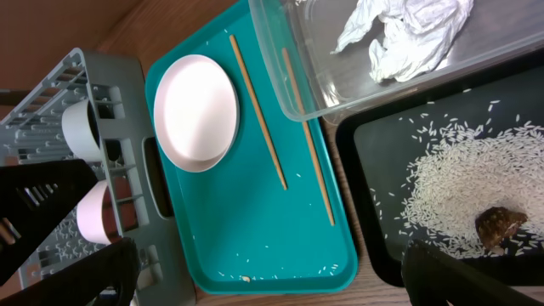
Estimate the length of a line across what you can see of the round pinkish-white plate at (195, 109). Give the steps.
Actual size ~ 18.7 cm
Edge pixels: (196, 54), (196, 172)
Size in the image = 172 - 54 = 118 px
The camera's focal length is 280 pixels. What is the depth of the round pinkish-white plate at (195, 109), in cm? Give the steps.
Depth = focal length * actual size / size in the image = 280 * 18.7 / 118 = 44.4 cm
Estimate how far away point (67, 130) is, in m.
0.436
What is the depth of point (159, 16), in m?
0.501
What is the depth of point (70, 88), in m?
0.559
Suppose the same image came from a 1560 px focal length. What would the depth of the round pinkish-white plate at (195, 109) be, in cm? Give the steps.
Depth = focal length * actual size / size in the image = 1560 * 18.7 / 118 = 247.2 cm
